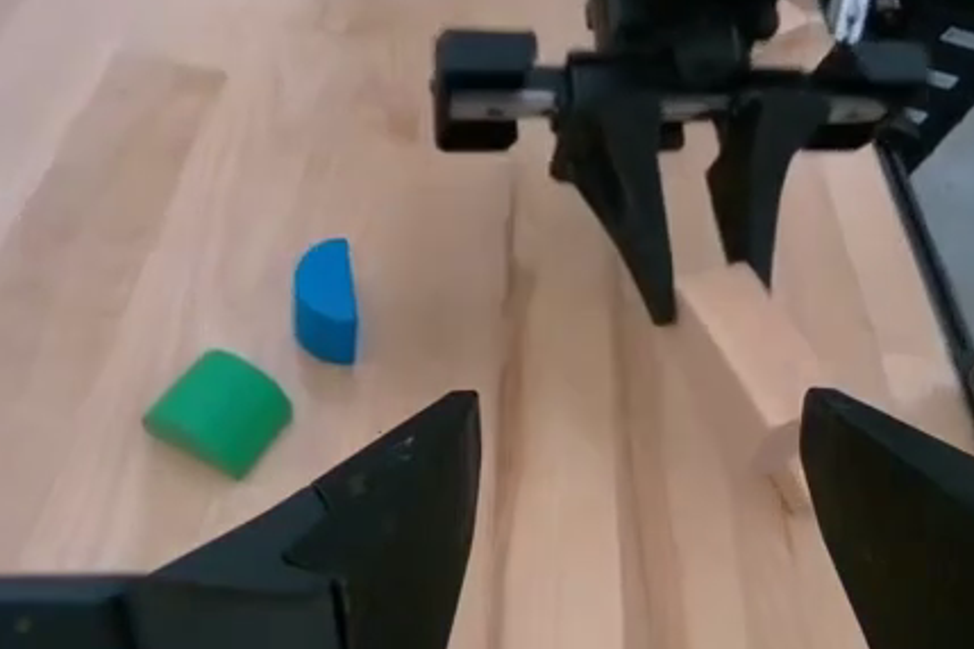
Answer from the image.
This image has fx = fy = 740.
Ignoring sideways offset, the blue block at (328, 321) is ahead of the fingertips along the tool axis by 0.141 m.
With respect to the gripper tips, the lateral displacement of the blue block at (328, 321) is 0.094 m to the left.
